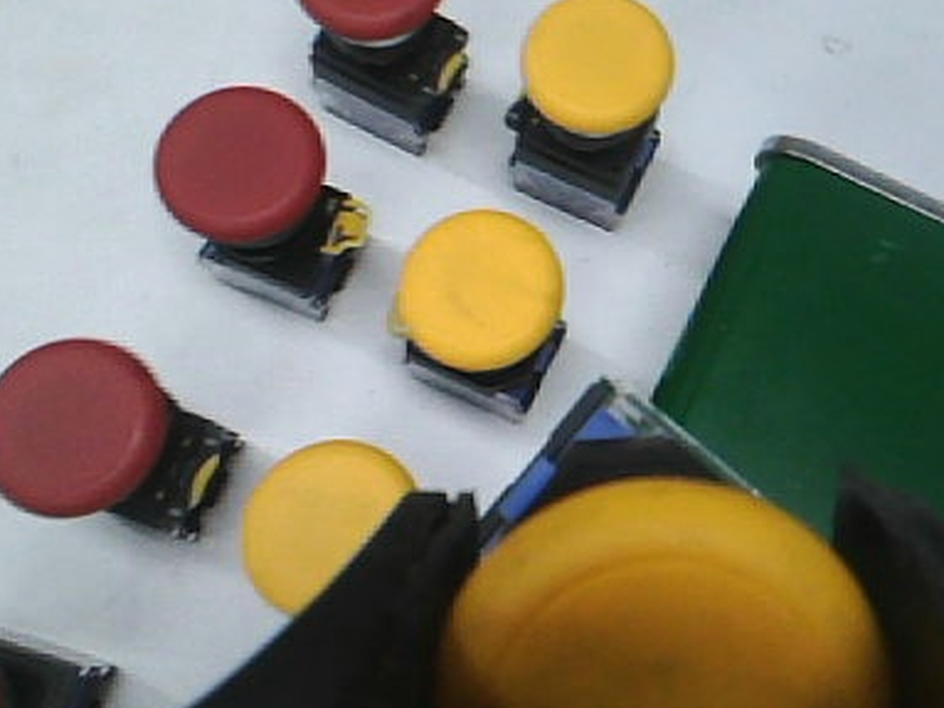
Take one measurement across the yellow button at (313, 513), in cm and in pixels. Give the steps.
Actual size ≈ 3.6 cm
Opposite edges: (251, 575), (377, 450)
Size in the image = √((377 − 251)² + (575 − 450)²) = 177 px
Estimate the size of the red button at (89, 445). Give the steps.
Actual size ≈ 3.8 cm
Opposite edges: (10, 366), (134, 490)
Size in the image = √((134 − 10)² + (490 − 366)²) = 175 px
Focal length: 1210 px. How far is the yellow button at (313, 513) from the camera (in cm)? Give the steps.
Depth = focal length × actual size / size in the image = 1210 × 3.6 / 177 = 24.6 cm
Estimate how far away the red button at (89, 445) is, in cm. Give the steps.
Depth = focal length × actual size / size in the image = 1210 × 3.8 / 175 = 26.3 cm
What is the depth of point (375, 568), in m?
0.10
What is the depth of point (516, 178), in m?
0.36
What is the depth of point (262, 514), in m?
0.26
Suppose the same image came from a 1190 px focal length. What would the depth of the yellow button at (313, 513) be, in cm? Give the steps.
Depth = focal length × actual size / size in the image = 1190 × 3.6 / 177 = 24.2 cm
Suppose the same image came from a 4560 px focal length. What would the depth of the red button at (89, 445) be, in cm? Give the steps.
Depth = focal length × actual size / size in the image = 4560 × 3.8 / 175 = 99.0 cm
